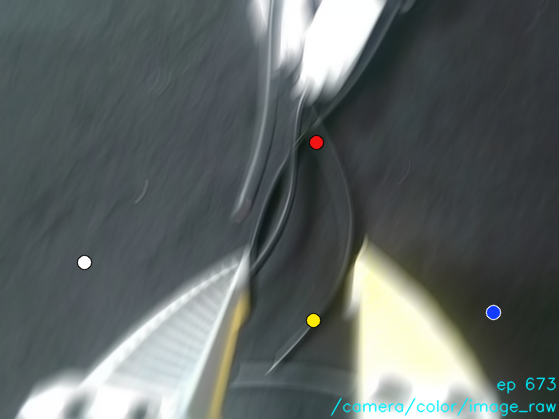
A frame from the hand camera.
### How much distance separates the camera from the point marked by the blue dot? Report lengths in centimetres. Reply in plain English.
Approximately 13.5 cm.

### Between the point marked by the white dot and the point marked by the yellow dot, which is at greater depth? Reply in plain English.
The point marked by the white dot, by depth.

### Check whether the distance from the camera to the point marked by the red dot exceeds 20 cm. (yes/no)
no

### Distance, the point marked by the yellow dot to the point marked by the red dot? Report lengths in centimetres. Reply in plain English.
Best guess: 7.0 cm.

